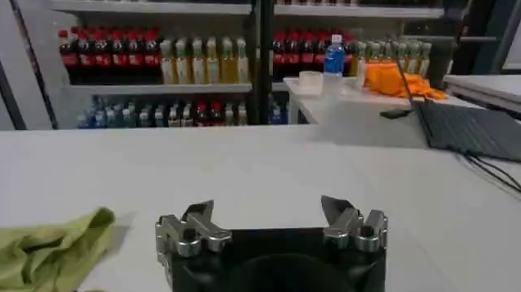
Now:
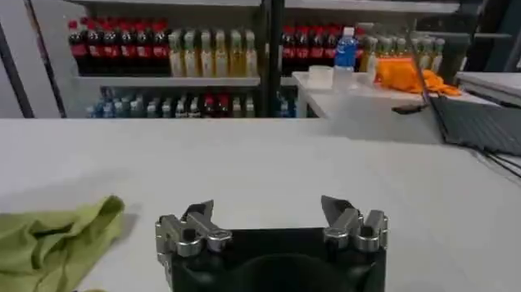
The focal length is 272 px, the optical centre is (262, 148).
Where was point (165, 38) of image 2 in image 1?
[157, 46]
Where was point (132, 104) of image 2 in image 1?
[124, 112]
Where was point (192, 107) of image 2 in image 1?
[185, 114]
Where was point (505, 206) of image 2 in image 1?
[485, 208]
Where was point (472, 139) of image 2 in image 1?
[456, 143]
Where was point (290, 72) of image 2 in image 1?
[281, 78]
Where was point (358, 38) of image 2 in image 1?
[347, 43]
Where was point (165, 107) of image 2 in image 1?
[157, 114]
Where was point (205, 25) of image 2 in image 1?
[197, 33]
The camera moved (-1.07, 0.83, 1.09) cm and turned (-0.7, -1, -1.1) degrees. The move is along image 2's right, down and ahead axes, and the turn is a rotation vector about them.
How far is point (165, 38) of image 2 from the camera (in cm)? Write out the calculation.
Match in image 1: (157, 46)
Lens distortion: small
Corrected for the turn = (157, 46) rotated by (0.7, 1, 1.1) degrees = (164, 41)
Parallax in y = 41 - 38 = 3 px, too small to triangulate
Estimated depth ≈ 126.5 cm
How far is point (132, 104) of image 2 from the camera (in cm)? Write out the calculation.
Match in image 1: (124, 112)
Lens distortion: small
Corrected for the turn = (124, 112) rotated by (0.7, 1, 1.1) degrees = (130, 106)
Parallax in x = 130 - 132 = -2 px, too small to triangulate
Estimated depth ≈ 135.3 cm
